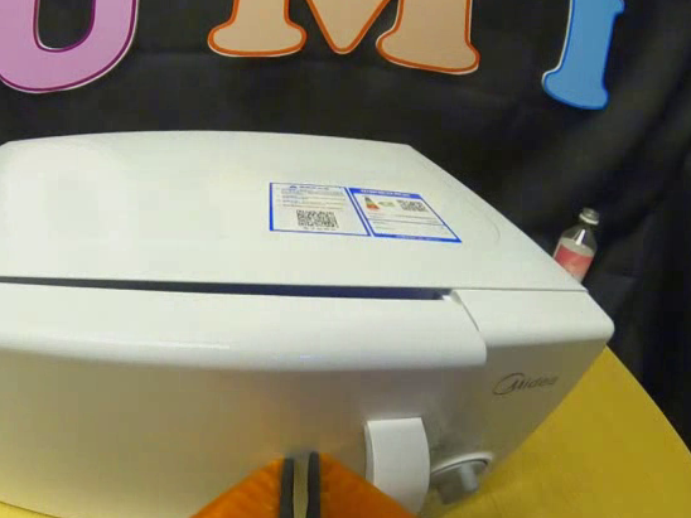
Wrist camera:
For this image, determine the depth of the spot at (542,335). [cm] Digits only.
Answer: 12.4
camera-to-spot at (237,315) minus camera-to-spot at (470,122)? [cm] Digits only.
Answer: -39.7
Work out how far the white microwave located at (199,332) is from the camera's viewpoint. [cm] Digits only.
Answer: 10.0
